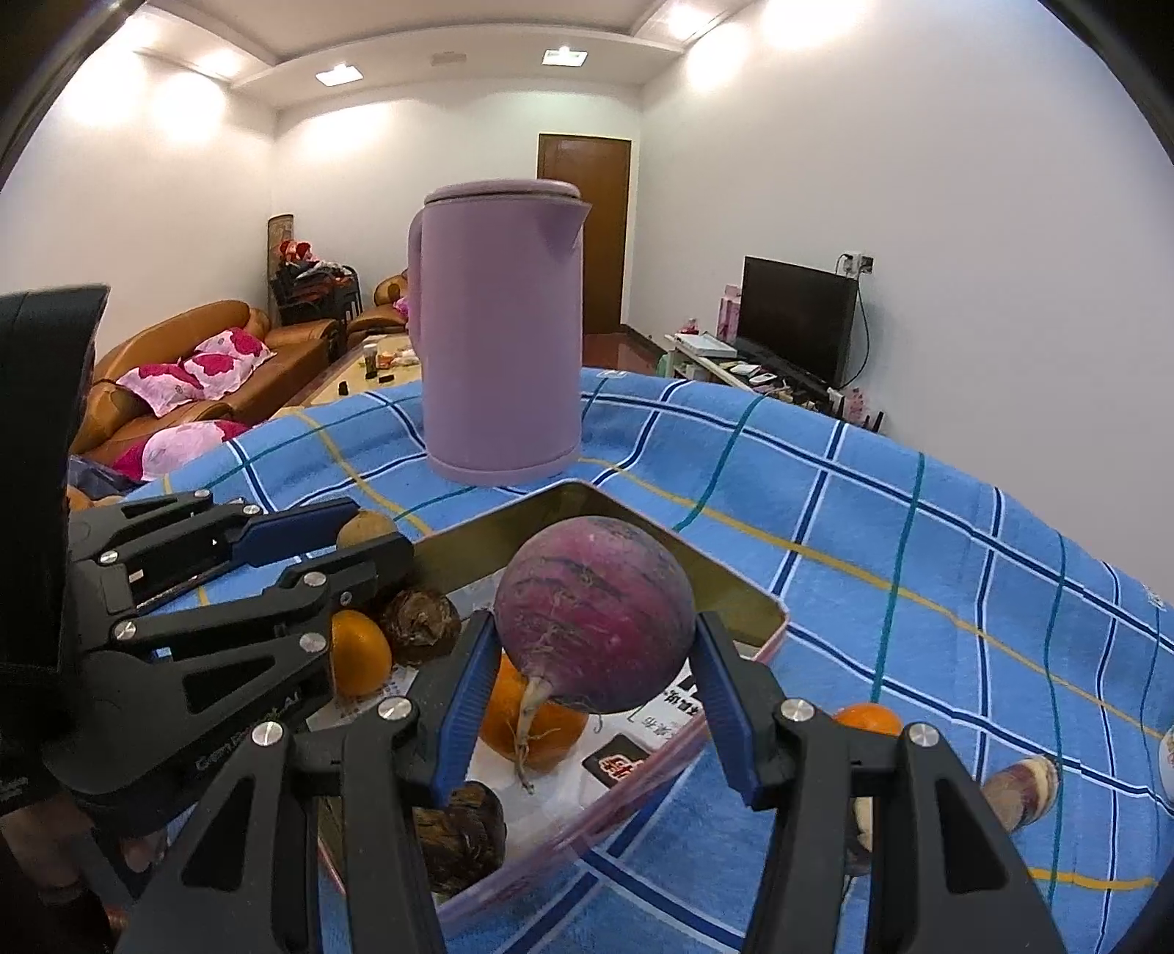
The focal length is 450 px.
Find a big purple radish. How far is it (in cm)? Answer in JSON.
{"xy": [595, 613], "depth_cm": 9.4}
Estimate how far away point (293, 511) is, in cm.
14.2
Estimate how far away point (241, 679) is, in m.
0.07
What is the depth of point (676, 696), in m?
0.19
